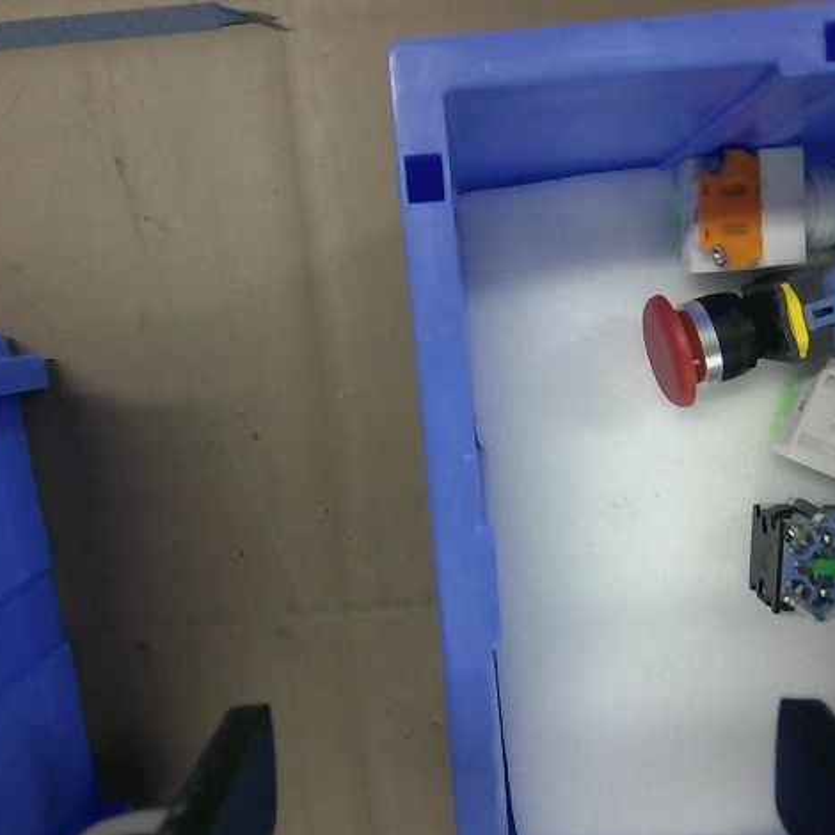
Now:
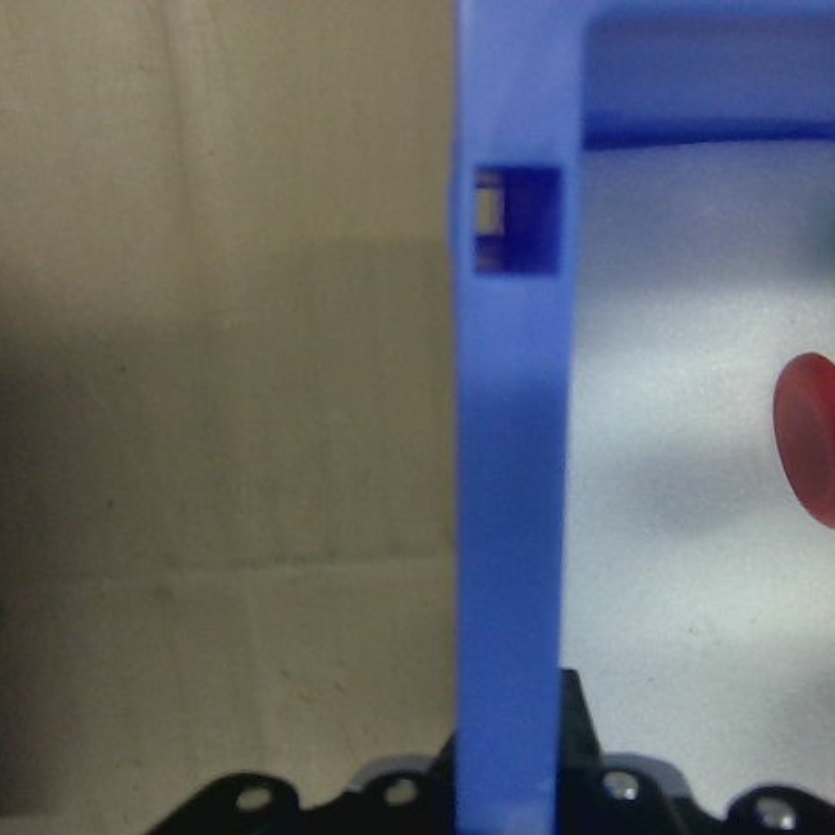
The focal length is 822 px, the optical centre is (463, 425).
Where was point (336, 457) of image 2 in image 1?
hidden
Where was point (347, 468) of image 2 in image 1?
hidden
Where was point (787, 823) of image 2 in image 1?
on the gripper
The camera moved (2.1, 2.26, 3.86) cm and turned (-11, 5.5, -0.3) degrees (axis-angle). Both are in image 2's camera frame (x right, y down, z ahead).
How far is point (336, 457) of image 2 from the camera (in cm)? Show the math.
In image 1: hidden, so can't triangulate
Estimated depth ≈ 30.9 cm
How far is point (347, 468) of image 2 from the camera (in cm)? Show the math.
In image 1: hidden, so can't triangulate
Estimated depth ≈ 31.0 cm
